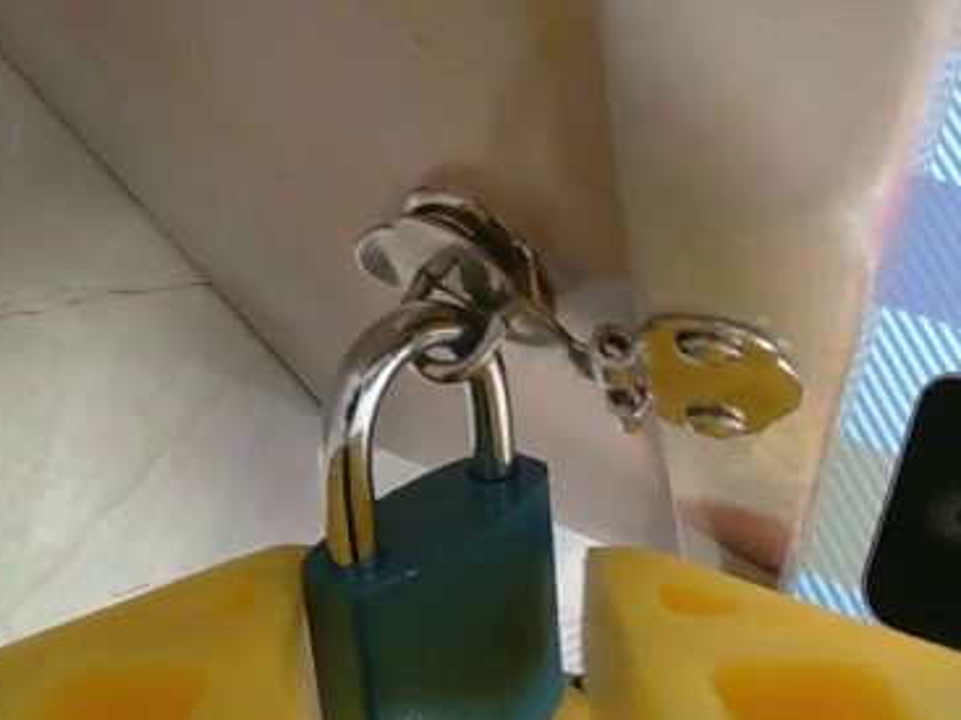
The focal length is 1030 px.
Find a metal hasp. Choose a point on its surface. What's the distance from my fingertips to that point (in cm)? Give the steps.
Where the fingertips would meet: at (457, 599), depth ~ 9.3 cm
Metal hasp: at (713, 373), depth ~ 8.3 cm
Forward = object depth - fingertip depth = 8.3 - 9.3 = -1.0 cm
Right of the fingertips ~ 2.1 cm
Down from the fingertips ~ -2.2 cm
Distance = sqrt(forward**2 + right**2 + down**2) = sqrt((-1.0)**2 + 2.1**2 + (-2.2)**2) = 3.2 cm
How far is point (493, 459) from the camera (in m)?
0.089
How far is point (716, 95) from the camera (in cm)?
5.7
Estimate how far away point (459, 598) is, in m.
0.084
